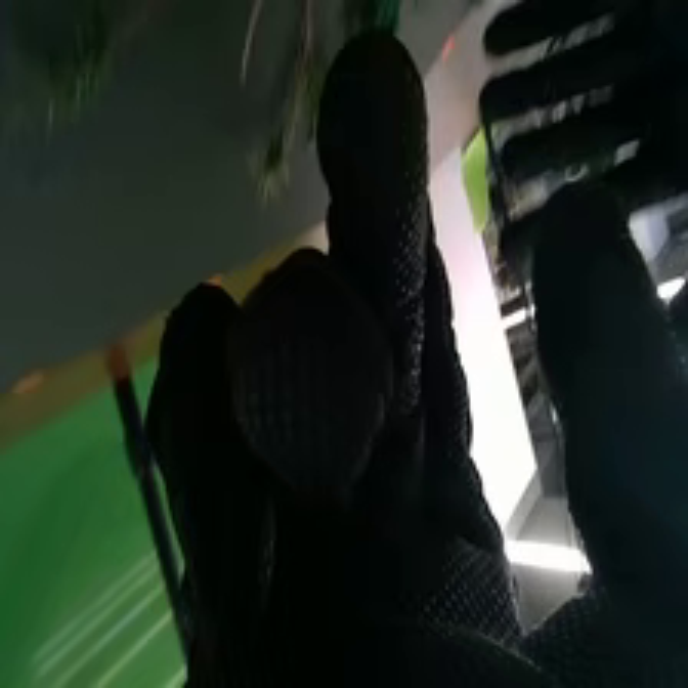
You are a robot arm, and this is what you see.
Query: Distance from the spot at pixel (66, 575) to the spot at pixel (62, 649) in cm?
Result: 10.8 centimeters.
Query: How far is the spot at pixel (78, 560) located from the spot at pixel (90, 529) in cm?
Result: 5.2 centimeters.
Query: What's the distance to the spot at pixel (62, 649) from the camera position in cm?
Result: 95.1 centimeters.
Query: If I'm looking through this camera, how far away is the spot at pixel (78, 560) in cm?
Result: 99.3 centimeters.
